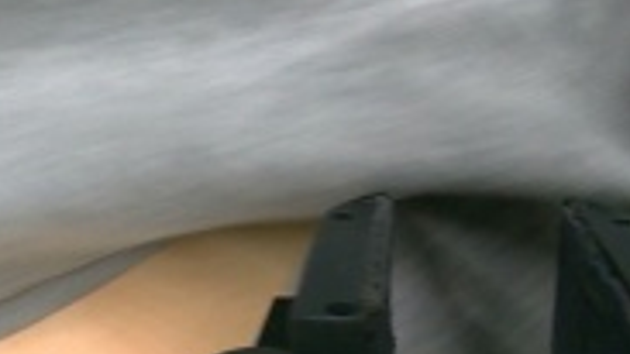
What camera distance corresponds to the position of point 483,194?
11.8cm

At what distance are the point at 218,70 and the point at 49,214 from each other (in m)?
0.04

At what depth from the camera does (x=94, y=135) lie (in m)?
0.13

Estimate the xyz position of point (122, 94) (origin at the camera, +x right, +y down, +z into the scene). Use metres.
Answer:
(-0.033, -0.014, 0.139)

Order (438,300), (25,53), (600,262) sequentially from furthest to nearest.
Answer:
(25,53), (438,300), (600,262)

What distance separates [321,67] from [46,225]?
0.169 ft

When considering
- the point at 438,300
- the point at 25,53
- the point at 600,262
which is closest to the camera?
the point at 600,262

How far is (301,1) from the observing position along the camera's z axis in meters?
0.15

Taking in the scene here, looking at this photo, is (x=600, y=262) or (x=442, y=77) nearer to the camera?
(x=600, y=262)

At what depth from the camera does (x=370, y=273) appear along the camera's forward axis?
81 millimetres

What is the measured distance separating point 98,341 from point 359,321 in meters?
0.07

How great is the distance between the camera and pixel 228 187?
0.12 m

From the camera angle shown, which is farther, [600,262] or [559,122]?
[559,122]

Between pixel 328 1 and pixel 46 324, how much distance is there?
7.8cm

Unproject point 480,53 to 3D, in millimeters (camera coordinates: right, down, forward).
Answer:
(30, -22, 133)

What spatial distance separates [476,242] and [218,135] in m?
0.04

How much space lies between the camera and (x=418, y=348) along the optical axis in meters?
0.11

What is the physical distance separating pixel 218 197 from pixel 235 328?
0.02 m

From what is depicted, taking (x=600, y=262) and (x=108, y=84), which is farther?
(x=108, y=84)

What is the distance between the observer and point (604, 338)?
77 mm

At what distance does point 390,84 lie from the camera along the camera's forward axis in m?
0.13

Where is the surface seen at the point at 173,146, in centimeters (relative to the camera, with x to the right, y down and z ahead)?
(-2.2, -0.5, 12.5)

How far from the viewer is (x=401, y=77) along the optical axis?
0.425ft
